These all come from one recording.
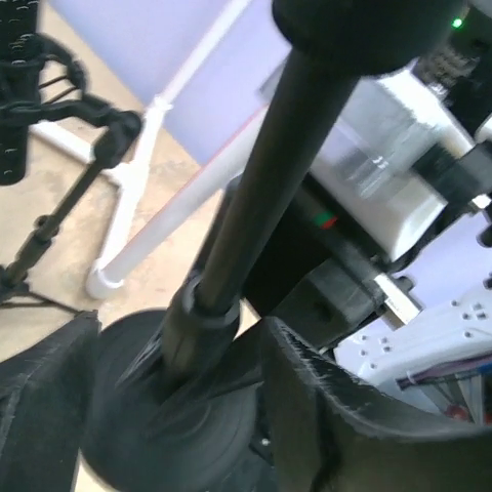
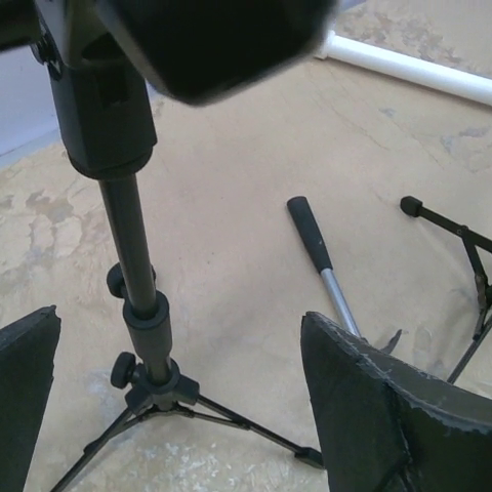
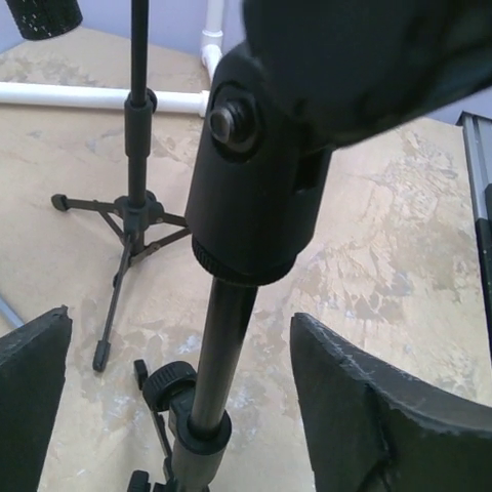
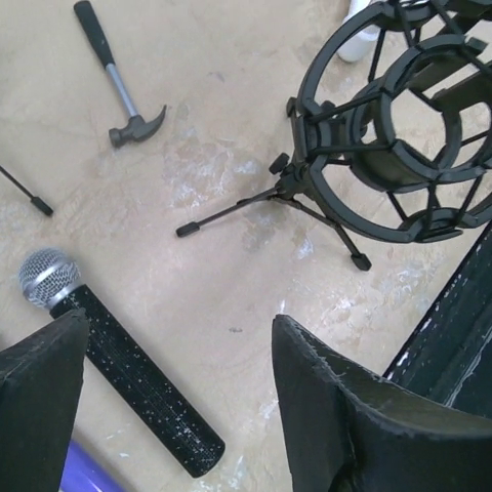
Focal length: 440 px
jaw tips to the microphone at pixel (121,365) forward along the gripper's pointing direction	9.0 centimetres
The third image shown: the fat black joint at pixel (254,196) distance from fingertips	8.3 centimetres
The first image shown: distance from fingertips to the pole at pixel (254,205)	7.0 centimetres
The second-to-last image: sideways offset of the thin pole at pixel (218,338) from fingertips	right by 1.2 centimetres
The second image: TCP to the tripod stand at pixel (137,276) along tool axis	1.4 centimetres
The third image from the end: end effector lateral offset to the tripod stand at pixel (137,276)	left by 1.5 centimetres
